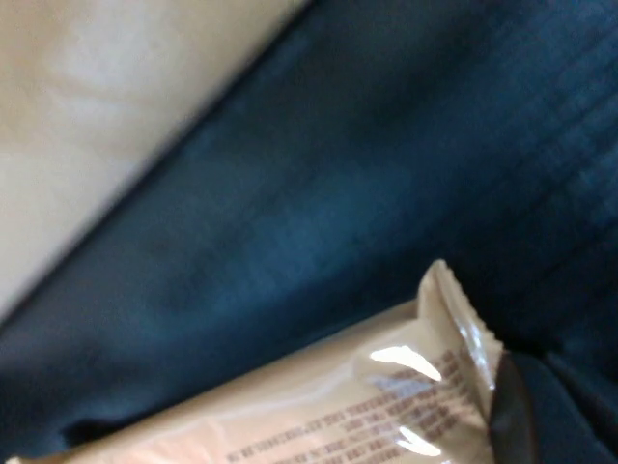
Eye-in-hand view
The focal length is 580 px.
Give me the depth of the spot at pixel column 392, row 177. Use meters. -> About 0.14 meters from the camera.
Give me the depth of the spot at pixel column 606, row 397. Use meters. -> About 0.10 meters from the camera.
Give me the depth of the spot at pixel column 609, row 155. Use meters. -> About 0.12 meters from the camera.
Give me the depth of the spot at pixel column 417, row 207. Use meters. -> About 0.14 meters from the camera.
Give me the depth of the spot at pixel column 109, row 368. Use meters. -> About 0.17 meters from the camera.
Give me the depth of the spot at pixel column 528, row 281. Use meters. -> About 0.13 meters from the camera.
